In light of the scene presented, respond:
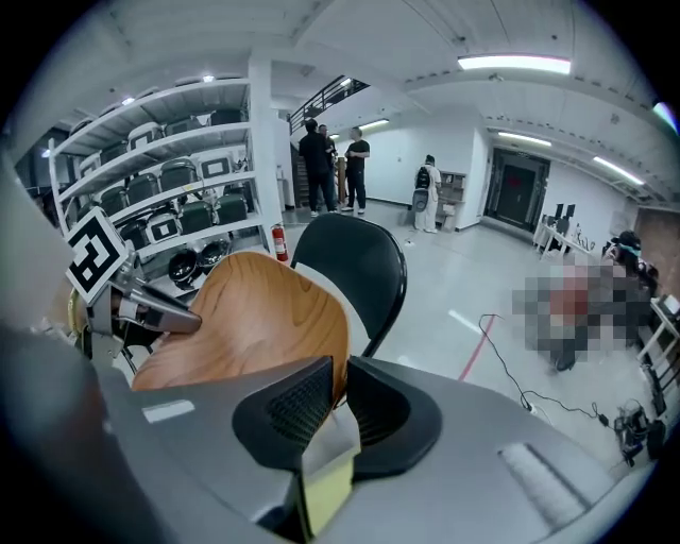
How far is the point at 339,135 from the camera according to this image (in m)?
4.504

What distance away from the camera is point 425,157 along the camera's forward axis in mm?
3083

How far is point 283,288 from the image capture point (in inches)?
8.11

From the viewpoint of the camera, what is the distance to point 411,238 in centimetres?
262.6

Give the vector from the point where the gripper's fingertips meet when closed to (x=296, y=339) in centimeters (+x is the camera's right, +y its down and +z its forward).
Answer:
(-3.9, 1.3, 5.4)

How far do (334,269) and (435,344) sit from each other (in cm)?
93.8

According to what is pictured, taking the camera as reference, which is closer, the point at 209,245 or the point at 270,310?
the point at 270,310

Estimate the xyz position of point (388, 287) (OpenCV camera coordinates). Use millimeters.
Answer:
(86, 19, 283)

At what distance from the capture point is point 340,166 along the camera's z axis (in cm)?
366.2

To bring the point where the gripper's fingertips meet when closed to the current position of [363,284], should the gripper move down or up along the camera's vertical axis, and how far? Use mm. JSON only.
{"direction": "up", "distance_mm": 38}

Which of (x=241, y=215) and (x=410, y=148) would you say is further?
(x=410, y=148)

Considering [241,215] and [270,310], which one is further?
[241,215]

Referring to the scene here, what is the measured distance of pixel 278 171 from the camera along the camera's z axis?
3.158 metres

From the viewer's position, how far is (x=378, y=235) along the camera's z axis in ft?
1.052

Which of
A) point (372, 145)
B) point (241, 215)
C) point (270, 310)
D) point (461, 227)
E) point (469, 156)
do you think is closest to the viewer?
point (270, 310)

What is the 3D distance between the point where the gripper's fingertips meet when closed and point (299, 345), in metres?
0.066

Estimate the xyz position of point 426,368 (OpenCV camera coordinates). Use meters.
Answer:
(0.502, 0.531, 0.801)

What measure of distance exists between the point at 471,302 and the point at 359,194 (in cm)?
261.2

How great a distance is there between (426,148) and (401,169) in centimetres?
89.4

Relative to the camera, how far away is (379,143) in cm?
389.5

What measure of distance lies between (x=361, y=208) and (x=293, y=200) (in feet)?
5.669

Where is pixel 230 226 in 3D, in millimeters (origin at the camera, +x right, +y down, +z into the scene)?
(-973, -443, 1228)

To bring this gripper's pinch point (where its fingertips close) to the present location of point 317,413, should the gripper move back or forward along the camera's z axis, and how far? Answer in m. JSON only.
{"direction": "back", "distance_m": 0.028}

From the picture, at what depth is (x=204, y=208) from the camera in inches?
42.44

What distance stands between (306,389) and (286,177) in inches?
165.07

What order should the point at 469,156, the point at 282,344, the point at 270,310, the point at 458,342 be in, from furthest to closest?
the point at 469,156
the point at 458,342
the point at 270,310
the point at 282,344

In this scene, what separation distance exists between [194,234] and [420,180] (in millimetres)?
3506
